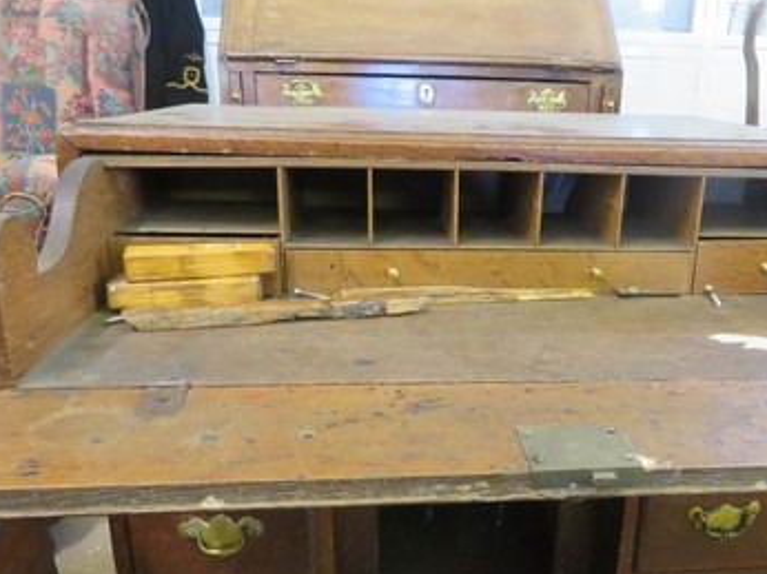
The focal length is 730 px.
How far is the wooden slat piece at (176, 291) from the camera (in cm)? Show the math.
Endpoints: (106, 294), (265, 293)
Physical span ≈ 20.9 cm
Apparent span = √((265 - 106)² + (294 - 293)²) = 159 px
Depth = focal length · physical span / apparent span = 730 · 20.9 / 159 = 96.0 cm
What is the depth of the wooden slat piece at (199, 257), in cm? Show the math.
Endpoints: (121, 261), (278, 255)
Physical span ≈ 20.7 cm
Apparent span = √((278 - 121)² + (261 - 255)²) = 157 px
Depth = focal length · physical span / apparent span = 730 · 20.7 / 157 = 96.2 cm
